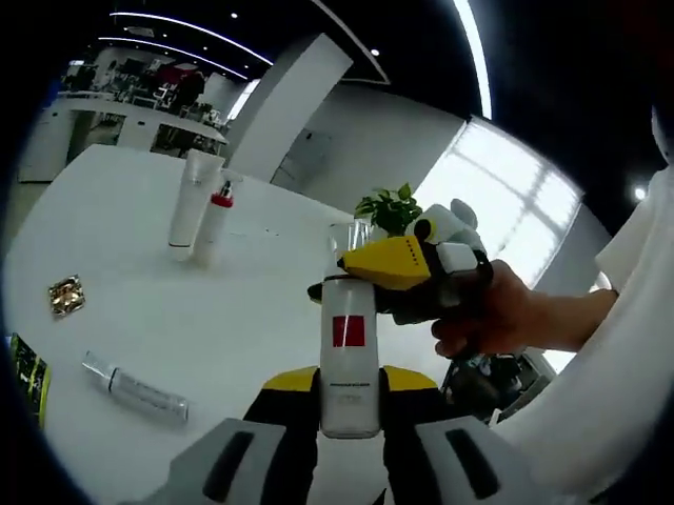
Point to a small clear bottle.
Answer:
(137, 388)

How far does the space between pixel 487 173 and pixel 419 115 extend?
46.62 inches

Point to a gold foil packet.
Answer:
(65,298)

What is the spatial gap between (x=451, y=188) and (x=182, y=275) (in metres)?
2.59

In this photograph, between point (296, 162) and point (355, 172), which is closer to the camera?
point (355, 172)

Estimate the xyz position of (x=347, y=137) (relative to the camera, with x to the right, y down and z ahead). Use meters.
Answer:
(0.001, -1.876, 2.842)

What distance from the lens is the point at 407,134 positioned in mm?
2438

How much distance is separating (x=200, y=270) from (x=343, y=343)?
32.6 cm

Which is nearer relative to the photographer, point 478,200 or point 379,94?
point 478,200

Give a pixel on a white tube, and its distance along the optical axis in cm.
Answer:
(193, 204), 25.9 cm

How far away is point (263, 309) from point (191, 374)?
0.18 metres

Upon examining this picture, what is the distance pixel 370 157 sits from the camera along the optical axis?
268.4cm

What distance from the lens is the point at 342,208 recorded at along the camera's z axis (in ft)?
9.41

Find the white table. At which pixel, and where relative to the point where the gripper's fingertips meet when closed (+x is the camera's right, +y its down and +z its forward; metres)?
(253, 304), offset (-0.151, 0.012, 0.215)

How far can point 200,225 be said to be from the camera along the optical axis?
0.961ft

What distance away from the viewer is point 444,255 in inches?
5.58

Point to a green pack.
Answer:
[31, 376]

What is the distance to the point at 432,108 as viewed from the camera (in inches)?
88.52

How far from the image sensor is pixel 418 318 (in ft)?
0.58

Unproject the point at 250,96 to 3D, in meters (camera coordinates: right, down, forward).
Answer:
(-1.293, -2.278, 2.111)

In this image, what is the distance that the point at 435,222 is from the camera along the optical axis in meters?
0.21

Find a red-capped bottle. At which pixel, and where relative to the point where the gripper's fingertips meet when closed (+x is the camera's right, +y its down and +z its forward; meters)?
[217, 215], offset (-0.198, -0.130, 0.172)
